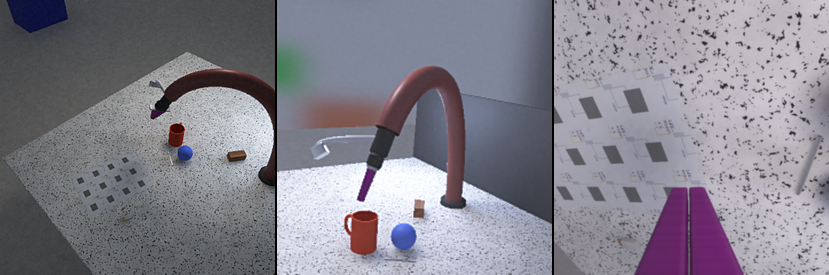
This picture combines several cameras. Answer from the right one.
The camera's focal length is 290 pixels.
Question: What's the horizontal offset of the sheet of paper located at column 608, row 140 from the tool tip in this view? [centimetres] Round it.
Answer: left by 11 centimetres

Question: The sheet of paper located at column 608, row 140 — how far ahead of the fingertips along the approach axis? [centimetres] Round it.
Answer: 18 centimetres

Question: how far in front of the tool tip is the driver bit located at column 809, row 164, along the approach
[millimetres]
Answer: 104 millimetres

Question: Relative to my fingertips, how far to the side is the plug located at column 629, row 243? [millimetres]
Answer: left by 105 millimetres

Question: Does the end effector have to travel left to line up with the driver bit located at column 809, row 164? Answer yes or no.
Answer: no

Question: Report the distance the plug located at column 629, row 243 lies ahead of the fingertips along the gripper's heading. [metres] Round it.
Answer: 0.11 metres

